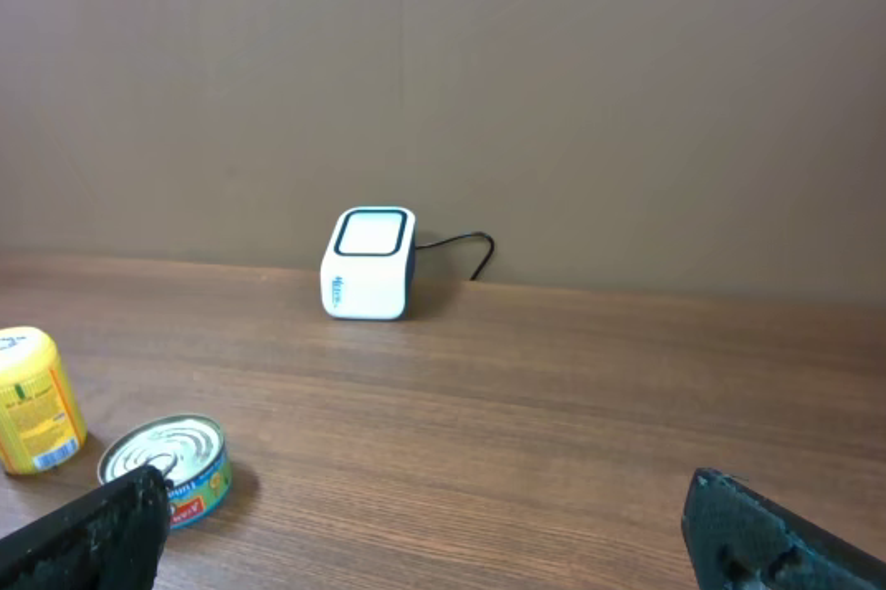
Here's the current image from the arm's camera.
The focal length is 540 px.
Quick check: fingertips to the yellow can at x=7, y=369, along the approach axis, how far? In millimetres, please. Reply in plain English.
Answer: Projected onto the approach axis, the distance from the fingertips to the yellow can at x=7, y=369 comes to 213 millimetres.
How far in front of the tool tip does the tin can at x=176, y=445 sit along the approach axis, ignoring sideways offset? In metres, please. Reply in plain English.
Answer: Ignoring sideways offset, the tin can at x=176, y=445 is ahead of the fingertips along the gripper's pointing direction by 0.197 metres.
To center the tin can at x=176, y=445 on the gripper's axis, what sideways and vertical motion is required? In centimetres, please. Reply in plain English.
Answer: The alignment correction needed for the tin can at x=176, y=445 in the tool frame is 16.1 centimetres to the left and 15.7 centimetres down.
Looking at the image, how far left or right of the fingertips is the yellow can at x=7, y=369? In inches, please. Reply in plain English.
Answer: To be in line with the yellow can at x=7, y=369, the fingertips should slide 10.5 inches to the left.
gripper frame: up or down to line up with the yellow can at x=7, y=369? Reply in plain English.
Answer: In the gripper's own frame, pointing straight at the yellow can at x=7, y=369 requires the gripper to move down.
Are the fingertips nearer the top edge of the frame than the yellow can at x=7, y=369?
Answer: No.
